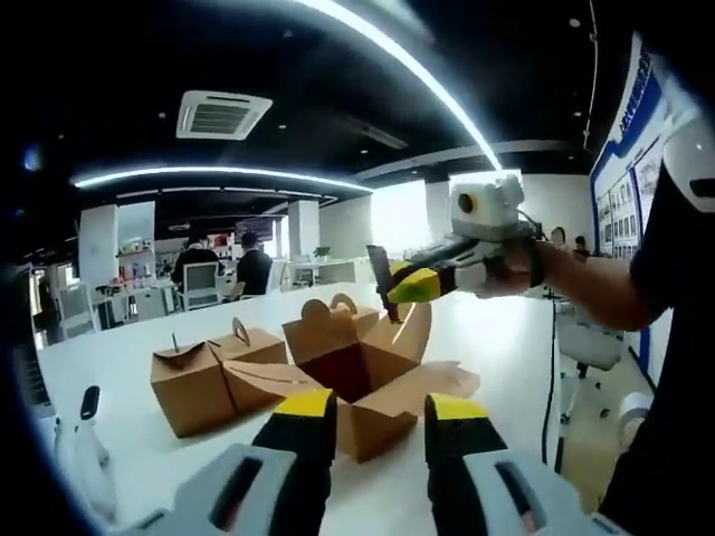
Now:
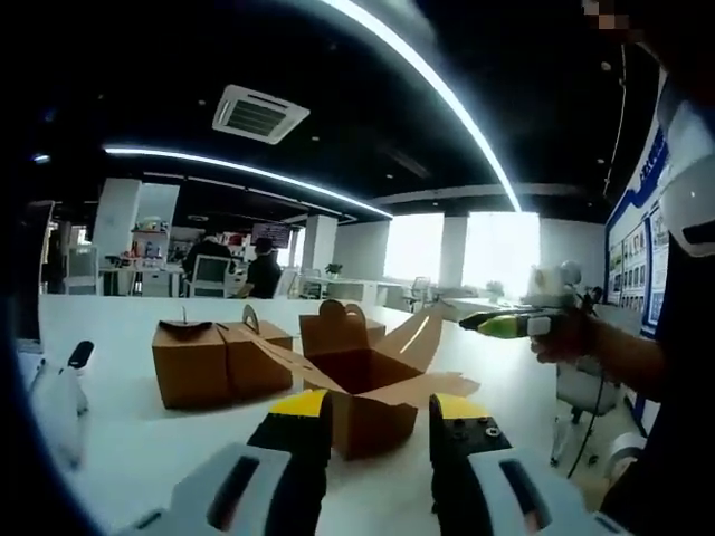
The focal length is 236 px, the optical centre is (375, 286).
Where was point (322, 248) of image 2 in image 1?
[307, 233]
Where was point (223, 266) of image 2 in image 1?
[212, 270]
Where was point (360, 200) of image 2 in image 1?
[338, 179]
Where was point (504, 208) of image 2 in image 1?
[484, 168]
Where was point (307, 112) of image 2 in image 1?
[270, 102]
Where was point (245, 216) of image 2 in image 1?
[225, 215]
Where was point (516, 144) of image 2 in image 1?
[489, 104]
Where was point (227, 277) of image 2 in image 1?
[217, 280]
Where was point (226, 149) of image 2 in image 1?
[194, 154]
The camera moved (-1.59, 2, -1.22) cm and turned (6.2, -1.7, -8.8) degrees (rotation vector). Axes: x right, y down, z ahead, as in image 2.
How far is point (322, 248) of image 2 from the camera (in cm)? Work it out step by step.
Match in image 1: (307, 233)
Lens distortion: small
Corrected for the turn = (307, 233) rotated by (-6.2, 1.7, 8.8) degrees = (322, 251)
Disparity in y = 251 - 248 = 3 px, too small to triangulate
Estimated depth ≈ 594.7 cm
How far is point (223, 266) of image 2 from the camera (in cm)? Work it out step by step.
Match in image 1: (212, 270)
Lens distortion: too large to triangulate
Estimated depth ≈ 232.5 cm
